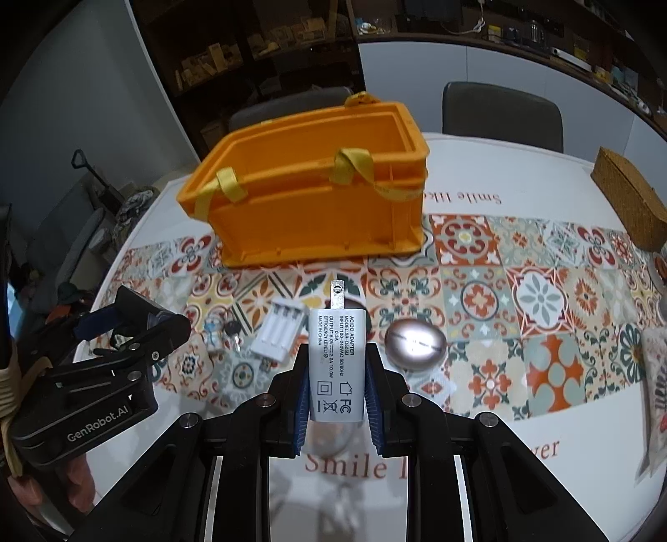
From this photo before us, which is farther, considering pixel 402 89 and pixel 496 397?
pixel 402 89

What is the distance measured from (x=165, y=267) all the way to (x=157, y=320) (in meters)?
0.38

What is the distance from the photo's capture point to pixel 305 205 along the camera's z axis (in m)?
0.27

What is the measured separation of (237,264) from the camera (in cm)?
35.5

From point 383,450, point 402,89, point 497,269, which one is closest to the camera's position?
point 383,450

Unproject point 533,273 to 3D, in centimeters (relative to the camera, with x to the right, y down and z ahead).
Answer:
(26.5, -1.8, 27.4)

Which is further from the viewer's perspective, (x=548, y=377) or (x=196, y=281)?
(x=196, y=281)

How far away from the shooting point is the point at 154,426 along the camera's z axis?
251 millimetres

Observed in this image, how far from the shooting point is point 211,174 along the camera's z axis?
0.30 m

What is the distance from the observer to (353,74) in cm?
99.1

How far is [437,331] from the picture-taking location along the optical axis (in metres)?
0.24

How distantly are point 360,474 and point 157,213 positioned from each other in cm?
74.1

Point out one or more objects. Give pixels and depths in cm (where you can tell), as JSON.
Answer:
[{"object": "patterned tile runner", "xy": [541, 300], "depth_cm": 25.1}, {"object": "white battery case", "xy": [279, 329], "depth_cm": 29.5}, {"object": "printed pouch", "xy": [658, 388]}, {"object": "small figurine", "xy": [213, 331], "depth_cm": 29.5}, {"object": "white power adapter", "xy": [337, 375], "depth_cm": 9.4}, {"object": "silver oval case", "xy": [414, 342], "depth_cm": 23.4}]

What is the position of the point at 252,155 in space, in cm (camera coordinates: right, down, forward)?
(-14.4, -22.4, 38.1)

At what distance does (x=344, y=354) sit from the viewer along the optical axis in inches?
3.75

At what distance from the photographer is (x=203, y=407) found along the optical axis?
26.0 cm

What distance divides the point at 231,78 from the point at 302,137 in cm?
126.9

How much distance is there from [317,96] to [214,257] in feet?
1.63
